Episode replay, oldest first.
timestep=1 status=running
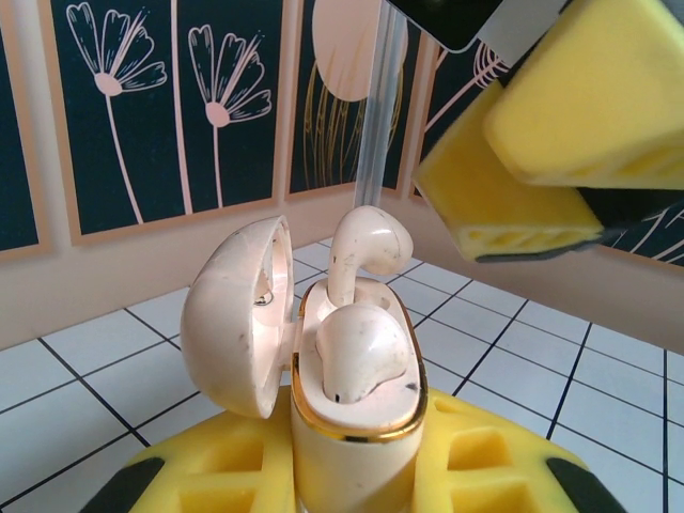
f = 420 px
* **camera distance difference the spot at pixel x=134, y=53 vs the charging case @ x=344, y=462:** 40.7 cm
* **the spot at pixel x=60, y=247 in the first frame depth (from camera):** 47.0 cm
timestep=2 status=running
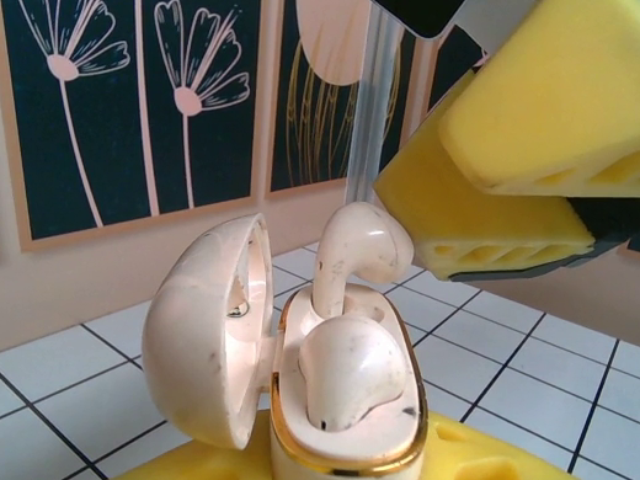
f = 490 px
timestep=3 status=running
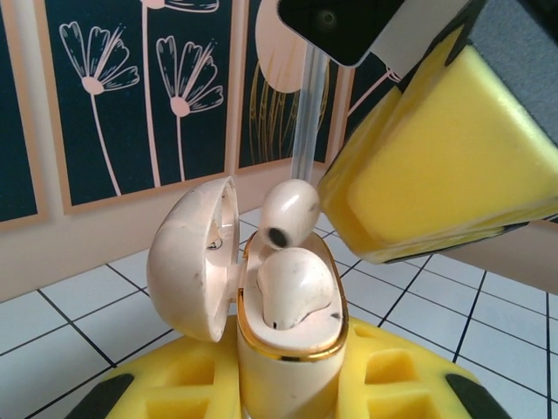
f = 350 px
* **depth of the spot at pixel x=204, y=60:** 60.0 cm
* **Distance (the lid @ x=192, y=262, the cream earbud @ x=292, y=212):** 3.2 cm
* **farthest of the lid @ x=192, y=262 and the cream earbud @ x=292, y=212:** the cream earbud
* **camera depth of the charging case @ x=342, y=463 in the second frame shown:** 5.9 cm
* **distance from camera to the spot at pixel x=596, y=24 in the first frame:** 7.6 cm
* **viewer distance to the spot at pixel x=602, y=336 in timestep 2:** 66.5 cm
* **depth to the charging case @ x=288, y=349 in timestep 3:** 6.0 cm
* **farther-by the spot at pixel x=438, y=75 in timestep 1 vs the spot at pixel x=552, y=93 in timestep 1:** 71.5 cm
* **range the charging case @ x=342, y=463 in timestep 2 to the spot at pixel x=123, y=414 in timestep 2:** 42.9 cm
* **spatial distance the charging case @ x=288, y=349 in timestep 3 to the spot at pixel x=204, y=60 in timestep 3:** 62.6 cm
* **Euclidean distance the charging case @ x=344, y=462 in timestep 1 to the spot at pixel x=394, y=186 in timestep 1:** 86.9 cm
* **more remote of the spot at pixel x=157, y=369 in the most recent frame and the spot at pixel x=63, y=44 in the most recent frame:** the spot at pixel x=63, y=44 in the most recent frame
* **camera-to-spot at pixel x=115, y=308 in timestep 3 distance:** 46.6 cm
